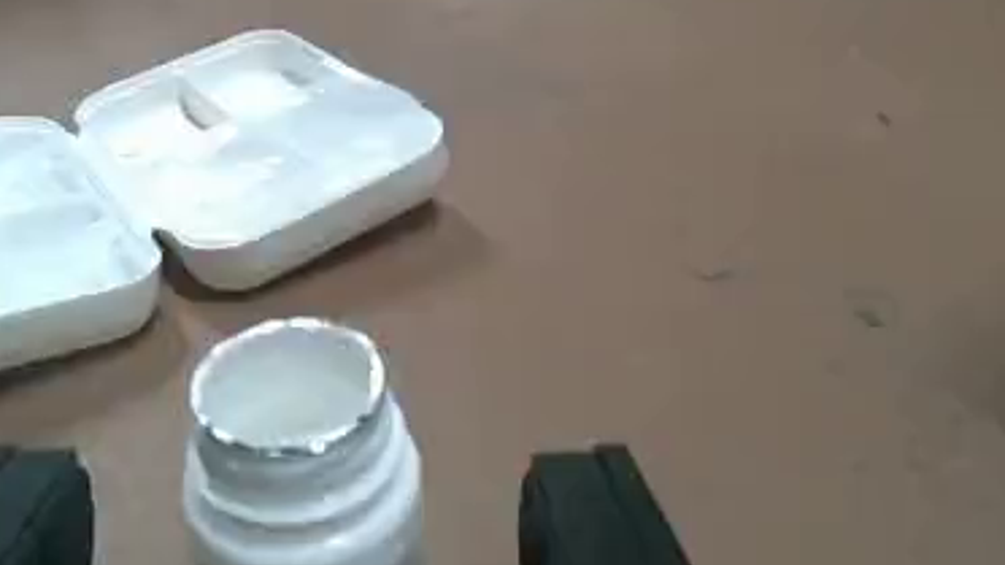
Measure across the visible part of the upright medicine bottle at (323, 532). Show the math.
Actual span ≈ 3.1 cm
Edges: (191, 537), (423, 530)
Span in pixels = √((423 - 191)² + (537 - 530)²) = 232 px
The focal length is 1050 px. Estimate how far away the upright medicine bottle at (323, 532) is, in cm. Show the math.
Distance = focal length × actual span / span in pixels = 1050 × 3.1 / 232 = 14.0 cm
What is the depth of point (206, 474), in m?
0.134
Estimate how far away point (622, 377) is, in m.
0.215
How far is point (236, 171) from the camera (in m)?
0.270
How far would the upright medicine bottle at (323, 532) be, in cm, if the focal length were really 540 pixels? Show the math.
Distance = focal length × actual span / span in pixels = 540 × 3.1 / 232 = 7.2 cm
